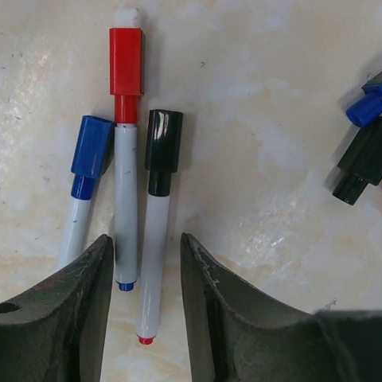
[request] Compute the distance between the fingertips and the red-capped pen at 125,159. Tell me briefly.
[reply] 3.7 centimeters in a straight line.
